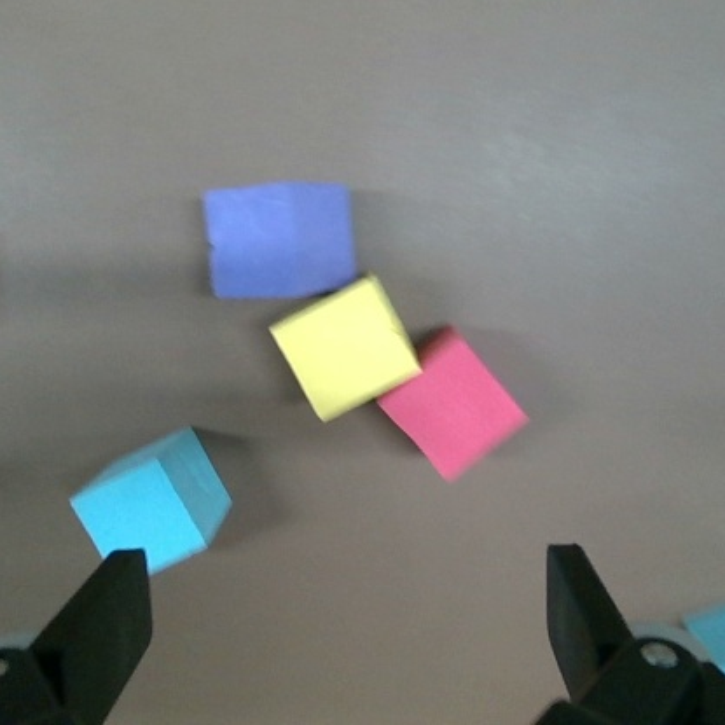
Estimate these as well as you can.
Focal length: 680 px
### To bring the pink block located at <453, 409> horizontally closer to the blue block located at <158, 502>, is moving it rightward in the image the wrong way? Answer in JSON.
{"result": "yes"}

### Would shifting the blue block located at <158, 502> a little to the right in the picture bring it closer to the pink block located at <453, 409> there? Answer in JSON.
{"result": "yes"}

